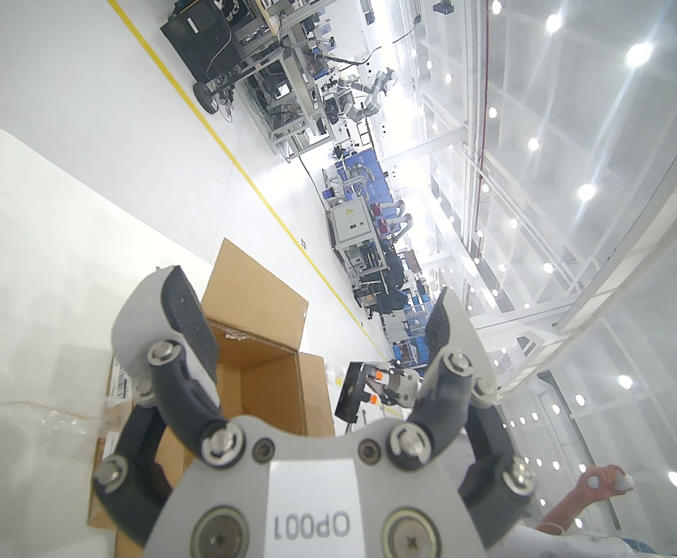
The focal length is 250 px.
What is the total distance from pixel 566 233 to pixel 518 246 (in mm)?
1227

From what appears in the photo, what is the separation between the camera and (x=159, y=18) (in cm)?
174.7

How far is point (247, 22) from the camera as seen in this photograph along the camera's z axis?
7.296 ft

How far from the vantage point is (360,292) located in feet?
17.039

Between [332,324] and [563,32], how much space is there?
15.063ft

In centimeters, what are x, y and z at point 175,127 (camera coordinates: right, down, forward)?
(-98.0, -98.5, 164.1)

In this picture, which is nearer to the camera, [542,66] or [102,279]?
[102,279]

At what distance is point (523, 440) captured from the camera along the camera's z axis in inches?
248.28

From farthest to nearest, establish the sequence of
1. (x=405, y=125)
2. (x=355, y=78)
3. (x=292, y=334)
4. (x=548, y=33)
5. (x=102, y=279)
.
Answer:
(x=405, y=125) > (x=355, y=78) > (x=548, y=33) > (x=292, y=334) > (x=102, y=279)

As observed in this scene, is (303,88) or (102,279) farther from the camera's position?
(303,88)

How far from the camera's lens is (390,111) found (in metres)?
5.800

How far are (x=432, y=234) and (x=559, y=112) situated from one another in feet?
11.638

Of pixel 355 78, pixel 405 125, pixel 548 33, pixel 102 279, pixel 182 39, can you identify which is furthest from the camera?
pixel 405 125

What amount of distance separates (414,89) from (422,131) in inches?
37.22

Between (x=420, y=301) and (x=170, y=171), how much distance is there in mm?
5998

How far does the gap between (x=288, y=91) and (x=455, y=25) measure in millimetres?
3416

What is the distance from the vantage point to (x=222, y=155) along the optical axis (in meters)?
2.144

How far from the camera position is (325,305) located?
3.355 meters

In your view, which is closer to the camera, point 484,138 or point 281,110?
point 281,110

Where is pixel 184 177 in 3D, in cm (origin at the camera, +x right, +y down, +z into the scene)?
(-88.1, -62.5, 159.6)

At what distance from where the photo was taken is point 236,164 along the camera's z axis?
2326 mm

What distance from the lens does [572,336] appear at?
4.395 m

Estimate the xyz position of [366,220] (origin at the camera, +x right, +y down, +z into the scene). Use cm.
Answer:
(82.4, -100.2, 467.7)
